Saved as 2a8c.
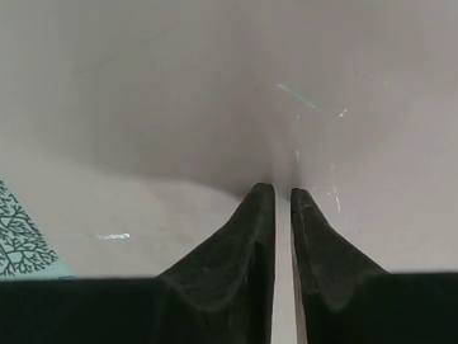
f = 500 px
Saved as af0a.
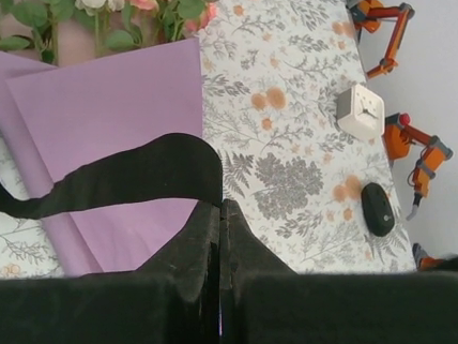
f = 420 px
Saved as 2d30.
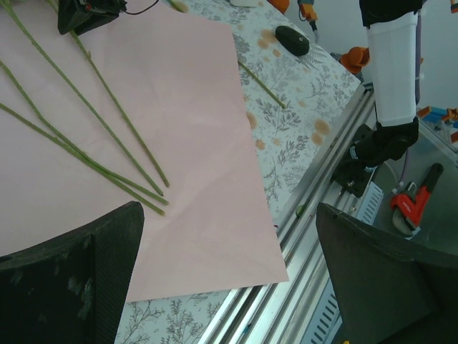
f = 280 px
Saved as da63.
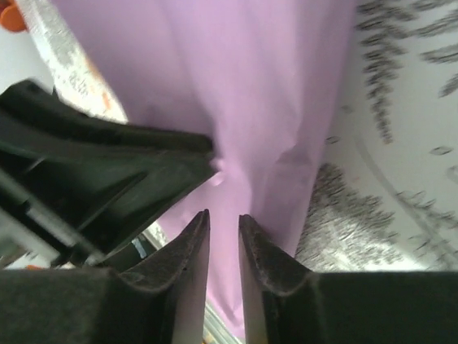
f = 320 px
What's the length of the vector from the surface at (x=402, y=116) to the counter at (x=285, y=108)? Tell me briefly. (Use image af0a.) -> That's roughly 32.1 centimetres.
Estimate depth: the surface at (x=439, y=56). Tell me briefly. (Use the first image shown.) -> That's 13.2 centimetres.
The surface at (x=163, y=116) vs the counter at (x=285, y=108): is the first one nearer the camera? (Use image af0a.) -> yep
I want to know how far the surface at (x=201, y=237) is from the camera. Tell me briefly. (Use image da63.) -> The surface at (x=201, y=237) sits about 11.2 centimetres away.
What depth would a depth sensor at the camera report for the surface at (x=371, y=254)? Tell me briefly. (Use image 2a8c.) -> Estimated at 17.2 centimetres.
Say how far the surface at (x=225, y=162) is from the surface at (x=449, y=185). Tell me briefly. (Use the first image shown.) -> Roughly 7.6 centimetres in a straight line.
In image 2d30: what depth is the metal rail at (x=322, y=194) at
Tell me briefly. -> It's about 52.8 centimetres away.
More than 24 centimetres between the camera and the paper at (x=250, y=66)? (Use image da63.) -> nope
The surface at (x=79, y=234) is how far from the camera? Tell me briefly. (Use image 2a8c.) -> The camera is 15.2 centimetres from the surface at (x=79, y=234).
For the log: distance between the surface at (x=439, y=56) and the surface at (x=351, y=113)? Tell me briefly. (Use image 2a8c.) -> Straight line: 2.9 centimetres.
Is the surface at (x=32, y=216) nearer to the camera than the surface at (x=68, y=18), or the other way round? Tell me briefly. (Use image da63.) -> The surface at (x=32, y=216), I think.
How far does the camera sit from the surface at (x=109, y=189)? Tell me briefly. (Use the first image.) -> Approximately 14.4 centimetres.
